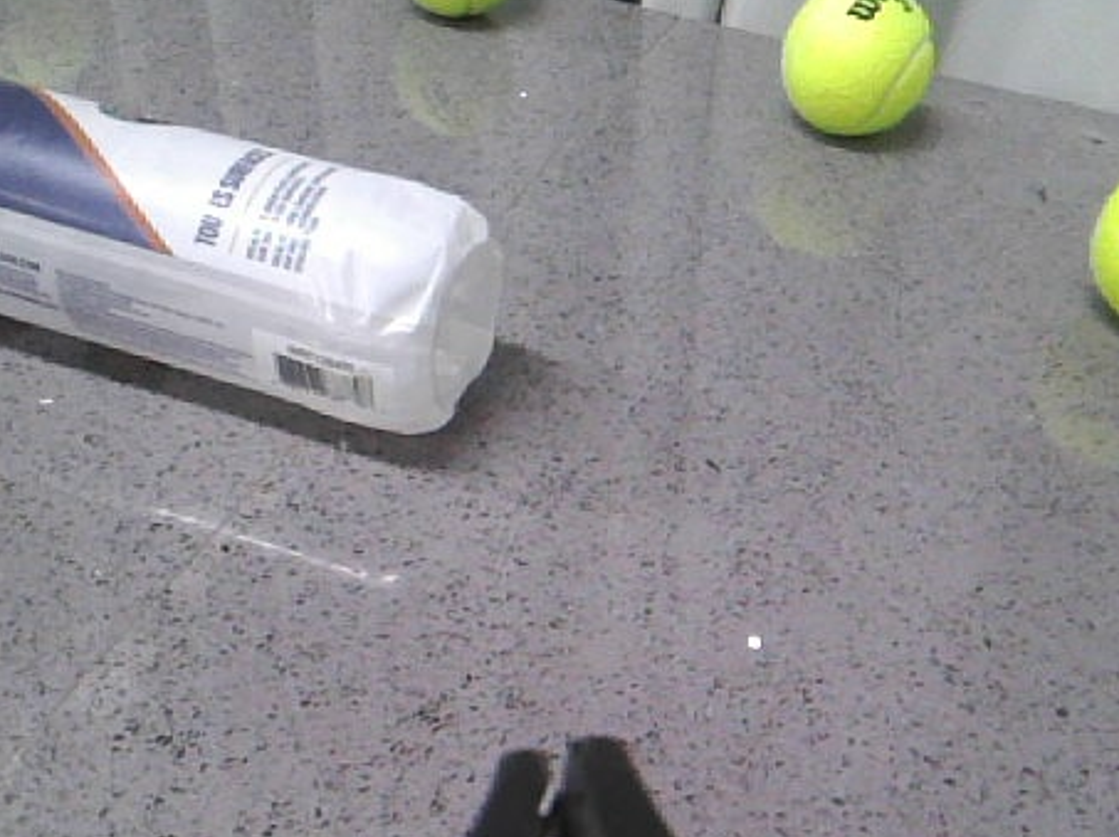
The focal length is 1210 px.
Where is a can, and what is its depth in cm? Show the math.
Position in the image: (334, 287)
Edge pixels: (103, 345), (166, 124)
Apparent size = √((166 − 103)² + (345 − 124)²) = 230 px
Physical size ≈ 6.9 cm
Depth = focal length × physical size ÷ apparent size = 1210 × 6.9 ÷ 230 = 36.3 cm
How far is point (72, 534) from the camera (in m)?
0.34
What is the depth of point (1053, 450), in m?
0.41
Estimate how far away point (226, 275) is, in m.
0.35
